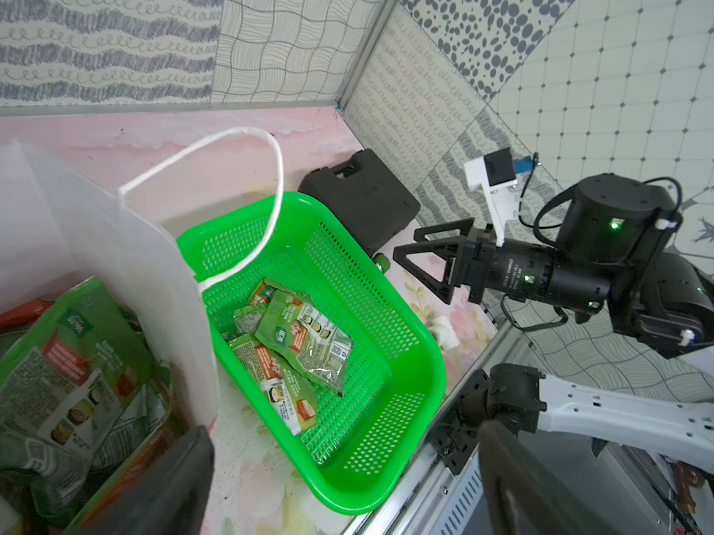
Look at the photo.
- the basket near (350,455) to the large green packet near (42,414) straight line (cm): 33.3
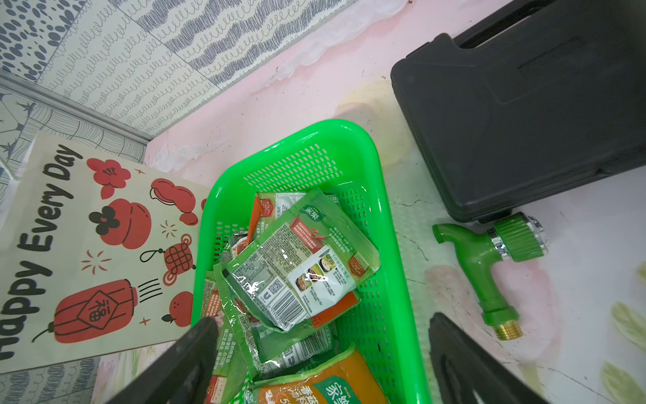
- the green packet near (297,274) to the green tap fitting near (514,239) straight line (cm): 21.7
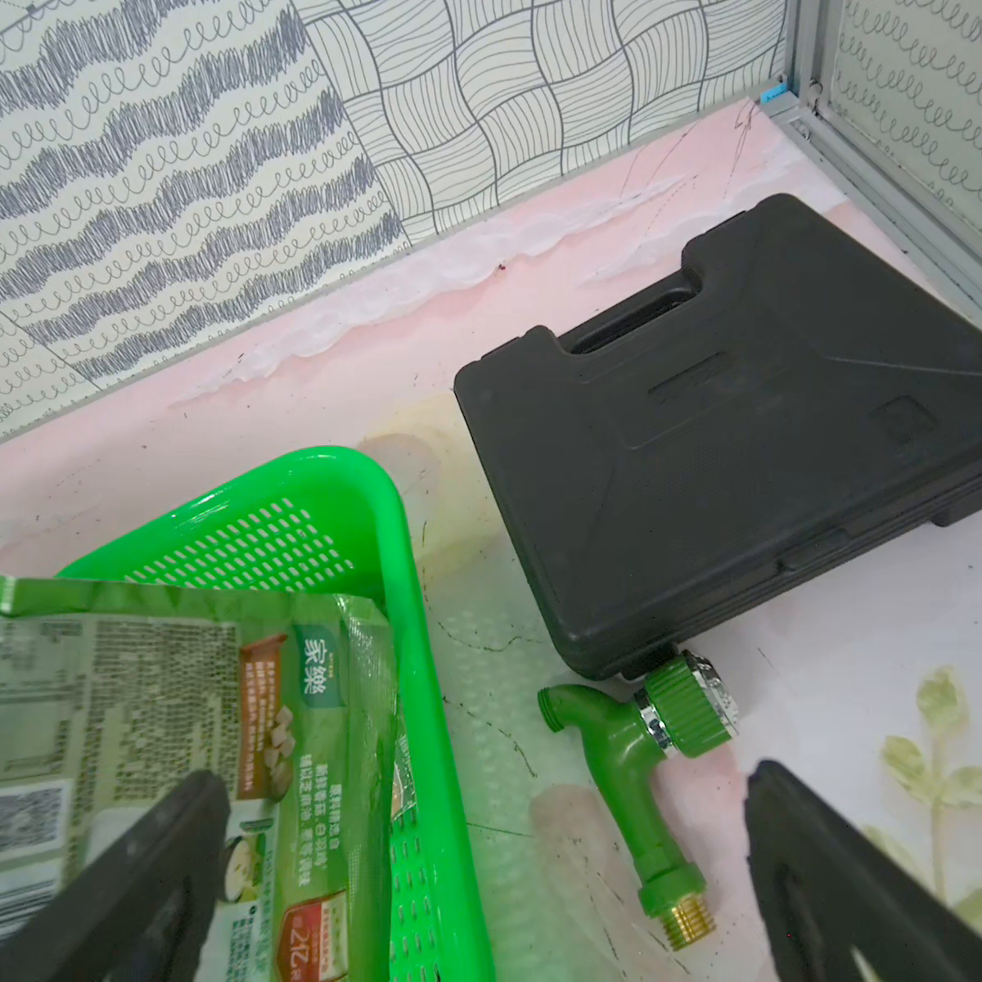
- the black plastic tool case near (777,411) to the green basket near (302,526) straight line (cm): 26.2
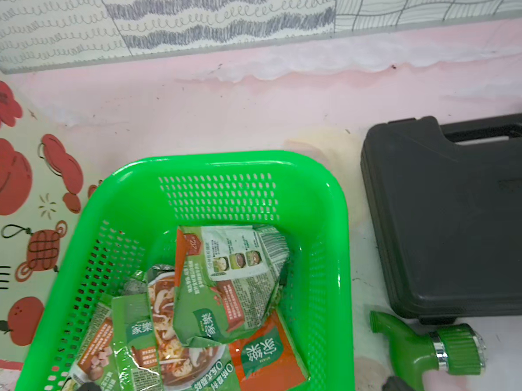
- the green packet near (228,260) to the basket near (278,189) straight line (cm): 8.8
